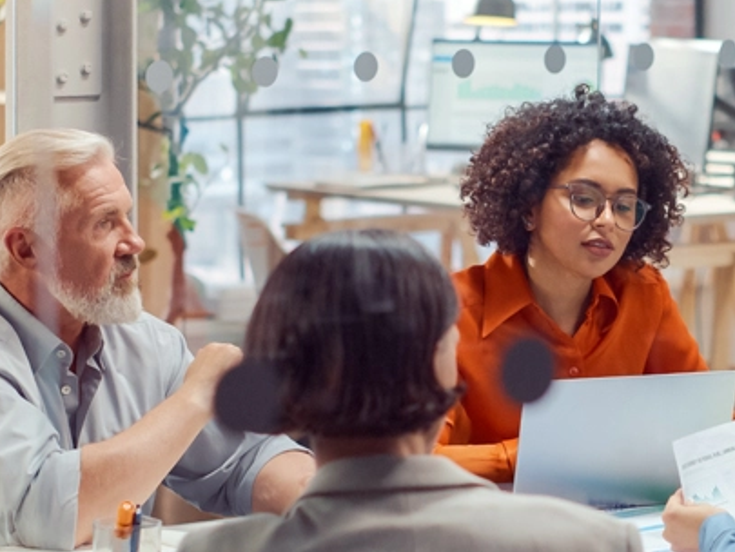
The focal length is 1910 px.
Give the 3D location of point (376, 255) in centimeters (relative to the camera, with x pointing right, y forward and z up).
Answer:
(1, 148, 2)

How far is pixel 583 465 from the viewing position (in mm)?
2183

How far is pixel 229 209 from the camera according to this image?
153 inches

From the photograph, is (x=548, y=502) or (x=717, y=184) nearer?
(x=548, y=502)

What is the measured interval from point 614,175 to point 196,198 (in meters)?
1.40

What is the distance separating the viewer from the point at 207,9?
12.0 ft

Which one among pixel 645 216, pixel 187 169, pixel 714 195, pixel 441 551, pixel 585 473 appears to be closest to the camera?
pixel 441 551

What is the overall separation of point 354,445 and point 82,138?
0.99 meters

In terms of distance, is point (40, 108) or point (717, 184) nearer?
point (40, 108)

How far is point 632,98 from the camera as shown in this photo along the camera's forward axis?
447 cm

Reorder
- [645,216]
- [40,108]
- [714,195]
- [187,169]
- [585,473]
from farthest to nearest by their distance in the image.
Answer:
[714,195] > [187,169] > [40,108] > [645,216] > [585,473]

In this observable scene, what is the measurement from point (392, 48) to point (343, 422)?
8.91ft

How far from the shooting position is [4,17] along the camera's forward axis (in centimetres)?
313

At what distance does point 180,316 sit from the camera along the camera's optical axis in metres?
3.72

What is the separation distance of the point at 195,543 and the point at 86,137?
102 centimetres

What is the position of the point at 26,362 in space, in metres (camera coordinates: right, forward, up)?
(-0.39, 2.20, -0.10)

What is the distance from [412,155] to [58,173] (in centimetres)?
186

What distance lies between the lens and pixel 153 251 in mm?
3707

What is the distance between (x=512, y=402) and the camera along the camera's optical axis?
240 cm

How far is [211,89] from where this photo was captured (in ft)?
12.2

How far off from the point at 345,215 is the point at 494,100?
0.41 metres

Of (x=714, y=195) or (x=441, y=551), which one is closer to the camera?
(x=441, y=551)

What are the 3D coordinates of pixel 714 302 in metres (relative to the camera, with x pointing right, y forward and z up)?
(0.83, 4.56, -0.06)
